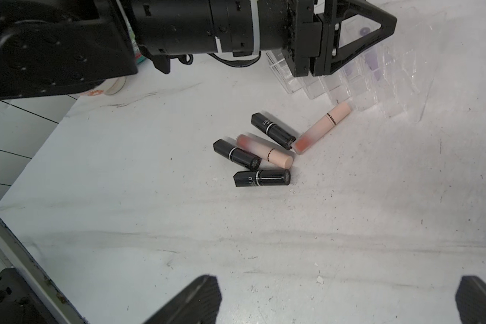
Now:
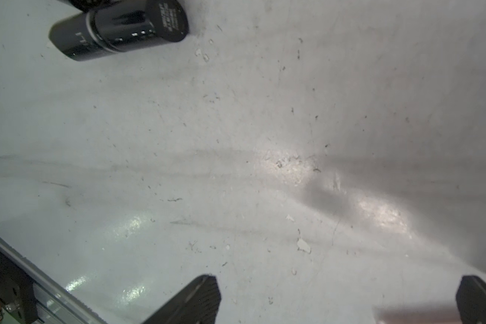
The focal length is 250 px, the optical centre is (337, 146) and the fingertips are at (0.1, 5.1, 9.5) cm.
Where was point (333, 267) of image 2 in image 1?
[333, 291]
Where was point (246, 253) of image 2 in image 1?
[286, 288]
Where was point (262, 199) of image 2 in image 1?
[303, 255]
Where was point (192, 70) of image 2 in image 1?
[286, 196]
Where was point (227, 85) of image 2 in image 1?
[300, 203]
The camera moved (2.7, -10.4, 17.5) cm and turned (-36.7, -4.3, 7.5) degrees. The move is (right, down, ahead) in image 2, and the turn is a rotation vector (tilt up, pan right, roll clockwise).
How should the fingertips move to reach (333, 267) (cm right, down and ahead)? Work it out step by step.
Match in image 1: (333, 291)
Lens distortion: small
Without the rotation = (333, 291) rotated by (36.7, 4.3, -7.5) degrees = (358, 116)
Parallax in y = 116 - 267 = -151 px
Pixels from centre = 116 - 146 = -30 px
Depth = (focal length * move down - pixels from centre * move ahead) / parallax = (250 * (-10.4) - (-30) * 17.5) / (-151) = (-2600 - (-525)) / (-151) = -2075 / (-151) = 13.7 cm
Right of the camera: about -0.2 cm
Down from the camera: about 6.2 cm
From the fingertips = (right, down, depth) - fingertips = (-0.2, 6.2, 13.7) - (0.1, 5.1, 9.5) = (-0.3, 1.1, 4.2) cm
Would closing now pinch that exact spot? no
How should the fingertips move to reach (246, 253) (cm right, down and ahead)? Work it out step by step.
Match in image 1: (286, 288)
Lens distortion: small
Without the rotation = (286, 288) rotated by (36.7, 4.3, -7.5) degrees = (318, 118)
Parallax in y = 118 - 253 = -135 px
Pixels from centre = 118 - 146 = -28 px
Depth = (focal length * move down - pixels from centre * move ahead) / parallax = (250 * (-10.4) - (-28) * 17.5) / (-135) = (-2600 - (-490)) / (-135) = -2110 / (-135) = 15.6 cm
Right of the camera: about -5.7 cm
Down from the camera: about 6.2 cm
From the fingertips = (right, down, depth) - fingertips = (-5.7, 6.2, 15.6) - (0.1, 5.1, 9.5) = (-5.8, 1.1, 6.1) cm
Would closing now pinch that exact spot? no
